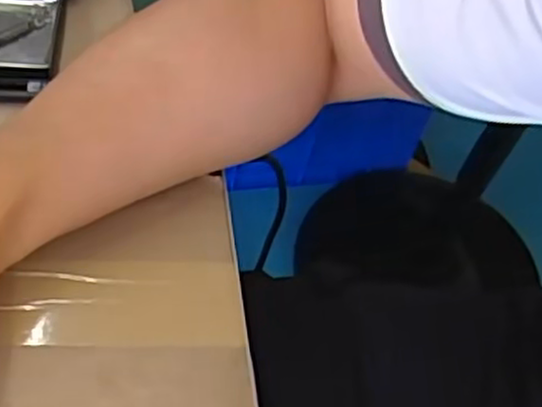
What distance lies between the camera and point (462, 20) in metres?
0.340

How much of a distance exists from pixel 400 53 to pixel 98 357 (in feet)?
0.667

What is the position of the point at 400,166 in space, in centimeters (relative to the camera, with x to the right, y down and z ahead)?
(22.1, -6.5, 133.5)

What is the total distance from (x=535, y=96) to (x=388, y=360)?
253 mm

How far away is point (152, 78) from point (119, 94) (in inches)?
0.69

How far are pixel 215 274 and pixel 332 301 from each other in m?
0.215

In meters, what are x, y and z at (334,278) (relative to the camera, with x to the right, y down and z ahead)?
(0.048, 0.060, 0.592)

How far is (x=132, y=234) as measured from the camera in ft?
1.200

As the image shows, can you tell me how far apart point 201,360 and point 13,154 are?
127 millimetres

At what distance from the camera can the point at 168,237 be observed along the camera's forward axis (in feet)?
1.215

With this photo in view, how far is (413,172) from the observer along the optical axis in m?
1.341

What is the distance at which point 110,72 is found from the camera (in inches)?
13.30

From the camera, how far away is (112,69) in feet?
1.112

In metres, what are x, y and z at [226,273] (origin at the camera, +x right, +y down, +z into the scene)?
(-0.023, 0.035, 0.363)

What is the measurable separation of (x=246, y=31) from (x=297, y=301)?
0.252m

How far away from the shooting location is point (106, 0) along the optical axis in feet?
1.527

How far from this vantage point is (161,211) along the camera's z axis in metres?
0.378

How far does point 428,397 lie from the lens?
51.7 cm
